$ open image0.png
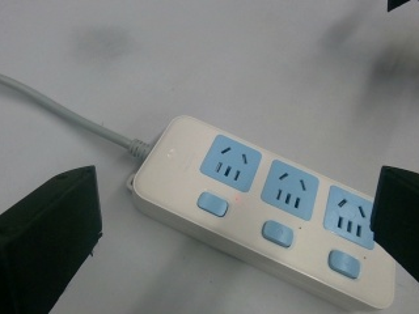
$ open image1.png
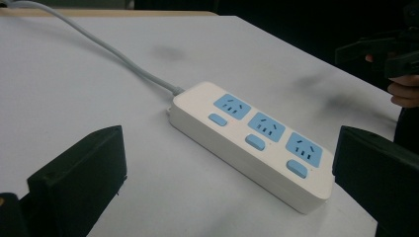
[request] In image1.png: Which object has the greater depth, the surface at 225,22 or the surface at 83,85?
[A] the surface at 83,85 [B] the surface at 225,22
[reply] B
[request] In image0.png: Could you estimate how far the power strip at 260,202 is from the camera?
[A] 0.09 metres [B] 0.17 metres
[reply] B
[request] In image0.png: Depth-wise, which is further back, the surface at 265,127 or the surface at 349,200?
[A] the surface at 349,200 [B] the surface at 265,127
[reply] B
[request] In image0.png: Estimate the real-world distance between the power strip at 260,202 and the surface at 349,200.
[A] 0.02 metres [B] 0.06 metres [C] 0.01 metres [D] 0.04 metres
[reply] B
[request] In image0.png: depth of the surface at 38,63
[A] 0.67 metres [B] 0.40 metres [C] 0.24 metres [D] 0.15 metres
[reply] C
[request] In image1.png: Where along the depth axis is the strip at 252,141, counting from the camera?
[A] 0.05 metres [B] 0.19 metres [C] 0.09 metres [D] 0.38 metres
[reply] B
